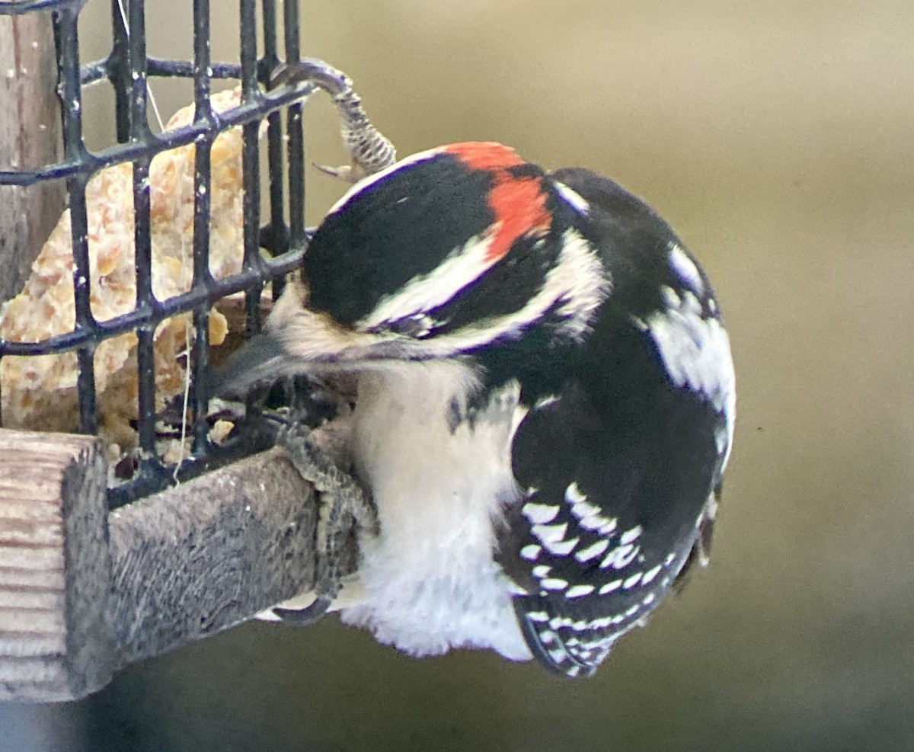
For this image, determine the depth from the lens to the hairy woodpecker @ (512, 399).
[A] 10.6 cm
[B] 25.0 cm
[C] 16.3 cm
B
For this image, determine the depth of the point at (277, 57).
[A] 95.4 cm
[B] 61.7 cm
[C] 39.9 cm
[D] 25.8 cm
D
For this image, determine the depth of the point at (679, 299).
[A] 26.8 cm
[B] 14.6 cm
A
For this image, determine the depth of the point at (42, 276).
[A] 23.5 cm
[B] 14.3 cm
A
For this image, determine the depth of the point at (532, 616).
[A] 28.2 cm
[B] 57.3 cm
A
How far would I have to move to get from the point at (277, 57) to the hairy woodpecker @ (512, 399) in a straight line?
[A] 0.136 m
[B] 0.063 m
B
